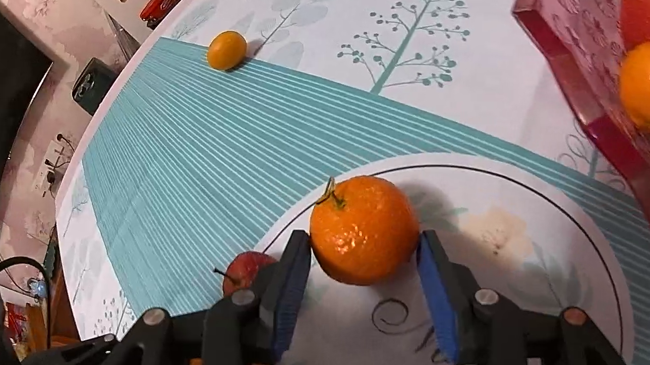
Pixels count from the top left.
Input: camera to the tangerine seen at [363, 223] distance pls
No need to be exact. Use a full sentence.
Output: The distance from the camera to the tangerine seen at [363, 223] is 11 cm.
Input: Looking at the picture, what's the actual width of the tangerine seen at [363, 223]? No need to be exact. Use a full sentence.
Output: To fit around the tangerine seen at [363, 223], the fingers should spread 4 cm.
